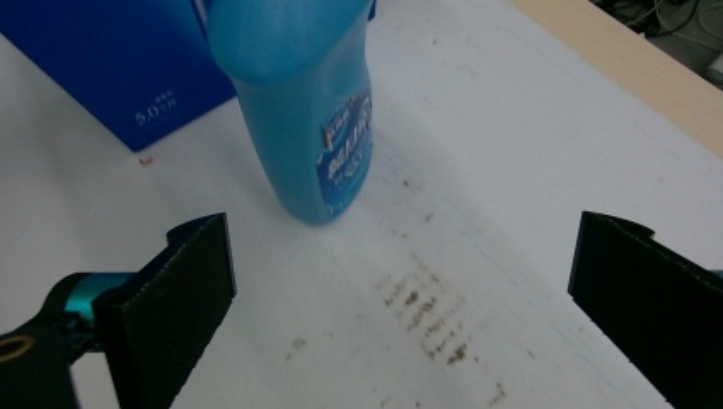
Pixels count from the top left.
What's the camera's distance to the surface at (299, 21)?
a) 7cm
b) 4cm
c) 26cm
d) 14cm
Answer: d
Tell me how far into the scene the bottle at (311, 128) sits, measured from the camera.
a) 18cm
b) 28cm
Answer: a
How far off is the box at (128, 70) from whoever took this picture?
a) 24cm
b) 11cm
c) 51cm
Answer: a
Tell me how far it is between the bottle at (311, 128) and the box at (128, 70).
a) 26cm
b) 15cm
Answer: b
